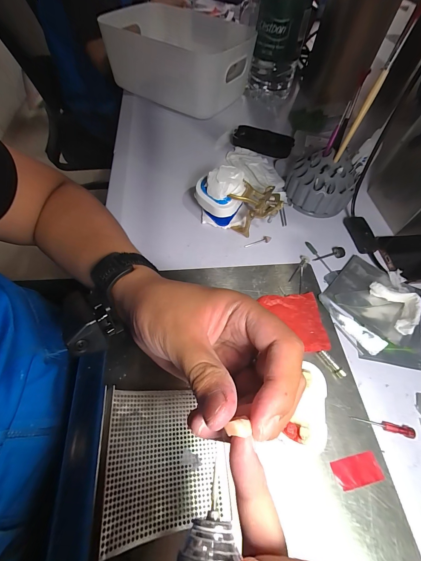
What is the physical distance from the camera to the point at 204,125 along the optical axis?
1.746 ft

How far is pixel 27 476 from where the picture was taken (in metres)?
0.26

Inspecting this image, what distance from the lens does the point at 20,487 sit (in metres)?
0.25

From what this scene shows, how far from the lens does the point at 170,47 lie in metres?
0.44

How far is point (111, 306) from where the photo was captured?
0.746ft

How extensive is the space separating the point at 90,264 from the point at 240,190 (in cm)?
21.3

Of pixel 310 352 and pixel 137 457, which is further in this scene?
pixel 310 352

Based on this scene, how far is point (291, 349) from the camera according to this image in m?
0.14

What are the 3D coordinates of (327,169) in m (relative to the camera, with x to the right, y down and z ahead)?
(0.167, -0.159, 0.357)

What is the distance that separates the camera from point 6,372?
257 mm

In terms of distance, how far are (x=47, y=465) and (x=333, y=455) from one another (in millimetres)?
294

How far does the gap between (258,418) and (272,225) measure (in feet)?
1.04

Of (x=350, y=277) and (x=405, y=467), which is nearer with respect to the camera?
(x=405, y=467)

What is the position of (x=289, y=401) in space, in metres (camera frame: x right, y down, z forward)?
(0.037, 0.057, 0.123)

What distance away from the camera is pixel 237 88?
0.56 metres

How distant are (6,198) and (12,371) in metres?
0.19

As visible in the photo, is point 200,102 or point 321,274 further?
point 200,102

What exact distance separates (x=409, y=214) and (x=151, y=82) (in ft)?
1.75

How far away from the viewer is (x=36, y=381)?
0.957 feet

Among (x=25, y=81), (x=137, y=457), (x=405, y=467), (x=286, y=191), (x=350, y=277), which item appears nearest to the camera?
(x=137, y=457)

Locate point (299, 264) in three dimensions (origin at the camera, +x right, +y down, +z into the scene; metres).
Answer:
(0.124, -0.023, 0.354)

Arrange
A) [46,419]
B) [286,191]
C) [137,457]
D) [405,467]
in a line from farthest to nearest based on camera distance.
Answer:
[286,191], [46,419], [405,467], [137,457]

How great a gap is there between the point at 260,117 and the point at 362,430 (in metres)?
0.62
